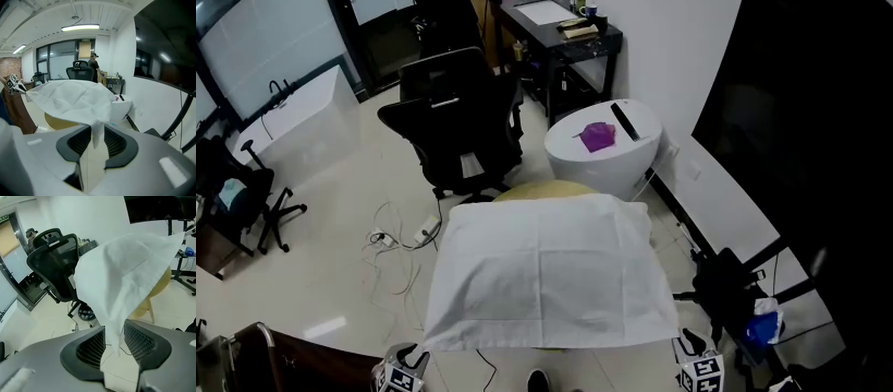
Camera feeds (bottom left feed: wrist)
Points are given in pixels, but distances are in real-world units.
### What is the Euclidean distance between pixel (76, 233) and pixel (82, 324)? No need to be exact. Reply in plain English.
Pixel (82, 324) lies at a distance from pixel (76, 233) of about 6 feet.

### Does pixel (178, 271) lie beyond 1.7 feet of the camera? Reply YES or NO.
YES

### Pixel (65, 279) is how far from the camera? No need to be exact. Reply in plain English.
The camera sees pixel (65, 279) at a depth of 3 feet.

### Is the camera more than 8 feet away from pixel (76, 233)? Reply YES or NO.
NO

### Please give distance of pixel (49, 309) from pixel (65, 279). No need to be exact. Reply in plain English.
Measured in 3D, the distance from pixel (49, 309) to pixel (65, 279) is 5 feet.

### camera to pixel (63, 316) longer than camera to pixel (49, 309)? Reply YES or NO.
NO

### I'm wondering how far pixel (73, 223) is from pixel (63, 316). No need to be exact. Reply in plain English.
Taking depth into account, pixel (63, 316) and pixel (73, 223) are 7 feet apart.

